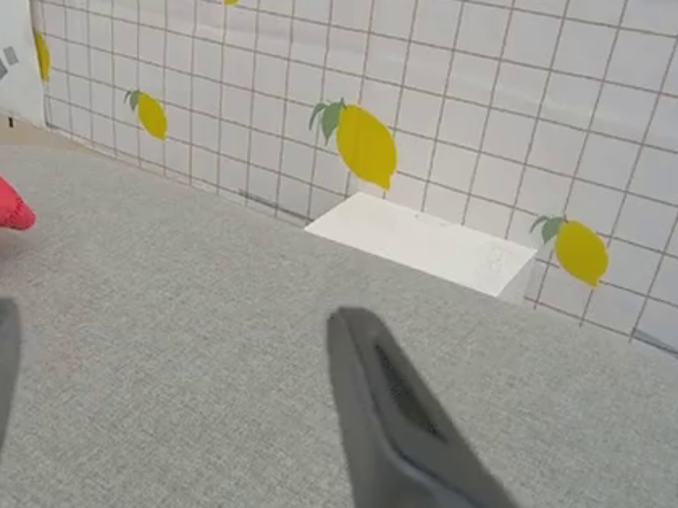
1. Give the depth of the point at (110,15) relative to the camera. In cm, please. Digits only.
109.8
2. Estimate the distance between the camera and the point at (422,126). In cm, please. Digits only.
94.6
3. How far back from the lens is the point at (581,389)? In cm, please. Digits only.
36.0
4. Determine whether the point at (129,150) is located at a distance greater than 200 centimetres from the camera. (yes/no)
No
5. what is distance of the point at (4,20) to the camera
In cm, please. Digits only.
121.0
6. Which one is deeper in the image, the point at (331,5) or the point at (91,60)?
point at (91,60)
7. How much distance lies between the point at (422,126) and the point at (4,20), point to point? In cm, please. Digits only.
72.0
8. How far does the point at (581,389) sit from the point at (110,15)? In cm, please. Digits only.
93.7
